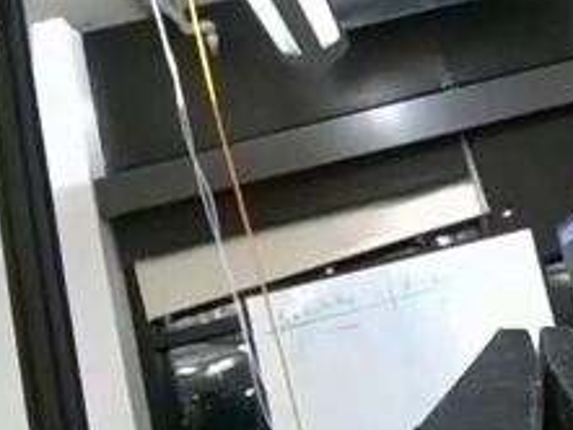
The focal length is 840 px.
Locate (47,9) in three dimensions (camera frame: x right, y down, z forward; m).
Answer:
(-1.039, -0.927, 4.071)

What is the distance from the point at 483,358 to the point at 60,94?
4.203 metres

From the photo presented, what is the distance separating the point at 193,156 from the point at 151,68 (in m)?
0.510

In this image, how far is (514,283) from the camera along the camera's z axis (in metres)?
3.454

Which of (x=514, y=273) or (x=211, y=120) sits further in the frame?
(x=211, y=120)

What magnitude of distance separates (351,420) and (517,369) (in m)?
3.518

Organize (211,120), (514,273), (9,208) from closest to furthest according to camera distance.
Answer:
(9,208), (514,273), (211,120)

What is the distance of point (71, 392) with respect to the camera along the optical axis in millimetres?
742

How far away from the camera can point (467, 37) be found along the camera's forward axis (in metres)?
3.816

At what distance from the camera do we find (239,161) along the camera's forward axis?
3963 mm

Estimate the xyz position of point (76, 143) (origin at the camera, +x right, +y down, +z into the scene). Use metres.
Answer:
(-0.925, -0.324, 4.105)

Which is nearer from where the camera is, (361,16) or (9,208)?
(9,208)

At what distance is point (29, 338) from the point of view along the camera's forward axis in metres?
0.746

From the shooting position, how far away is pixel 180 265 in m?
4.012

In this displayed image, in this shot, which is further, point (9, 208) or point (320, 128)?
point (320, 128)

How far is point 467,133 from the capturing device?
3.762 meters

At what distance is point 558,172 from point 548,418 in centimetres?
371.0

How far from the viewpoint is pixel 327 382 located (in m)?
3.549

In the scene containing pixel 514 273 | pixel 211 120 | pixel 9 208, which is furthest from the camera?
pixel 211 120

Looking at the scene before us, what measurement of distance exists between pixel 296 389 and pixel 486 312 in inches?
33.67

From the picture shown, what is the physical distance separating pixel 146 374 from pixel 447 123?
175.4 cm

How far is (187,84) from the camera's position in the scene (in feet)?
13.529

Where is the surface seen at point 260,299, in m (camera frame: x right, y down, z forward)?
(-0.093, 0.361, 3.702)
